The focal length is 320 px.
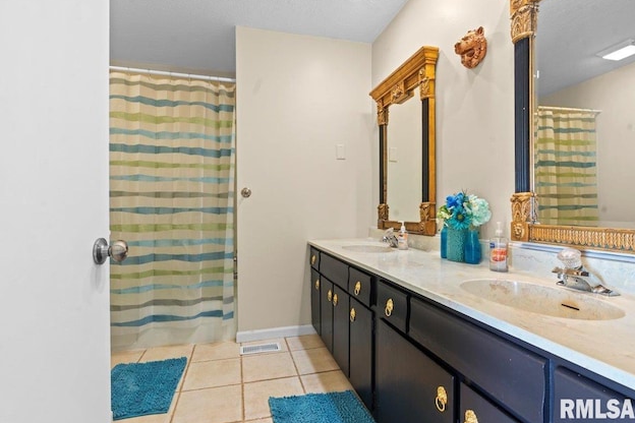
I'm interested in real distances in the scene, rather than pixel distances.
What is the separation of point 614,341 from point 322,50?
2628 mm

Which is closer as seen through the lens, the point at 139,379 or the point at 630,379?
the point at 630,379

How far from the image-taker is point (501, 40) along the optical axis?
1.39 meters

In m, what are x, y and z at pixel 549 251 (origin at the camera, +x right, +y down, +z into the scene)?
(0.86, 0.15, 1.17)

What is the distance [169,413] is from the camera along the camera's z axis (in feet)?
5.34

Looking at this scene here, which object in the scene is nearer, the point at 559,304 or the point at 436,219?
the point at 559,304

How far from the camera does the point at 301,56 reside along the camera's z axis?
258cm

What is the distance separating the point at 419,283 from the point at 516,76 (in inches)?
37.5

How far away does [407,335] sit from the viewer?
112 centimetres

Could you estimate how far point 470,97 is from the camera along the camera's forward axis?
1586 mm

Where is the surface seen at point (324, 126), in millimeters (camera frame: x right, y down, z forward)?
(56, -709, 2639)

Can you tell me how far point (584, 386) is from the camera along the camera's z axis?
553mm

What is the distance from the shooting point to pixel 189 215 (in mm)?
2489

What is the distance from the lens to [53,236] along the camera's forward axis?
0.55 m

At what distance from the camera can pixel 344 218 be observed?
270 cm

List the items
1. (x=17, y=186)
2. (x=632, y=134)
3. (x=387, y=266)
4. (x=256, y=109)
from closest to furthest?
(x=17, y=186)
(x=632, y=134)
(x=387, y=266)
(x=256, y=109)

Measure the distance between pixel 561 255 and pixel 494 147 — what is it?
599 mm

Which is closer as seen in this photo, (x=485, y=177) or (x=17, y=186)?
(x=17, y=186)

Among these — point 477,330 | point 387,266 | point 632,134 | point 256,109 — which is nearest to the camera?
point 477,330

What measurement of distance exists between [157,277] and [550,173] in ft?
8.35

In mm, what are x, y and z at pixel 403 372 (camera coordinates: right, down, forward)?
(311, 583, 1147)

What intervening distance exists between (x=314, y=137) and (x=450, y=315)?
199 cm

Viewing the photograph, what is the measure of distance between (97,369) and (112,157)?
6.70 feet
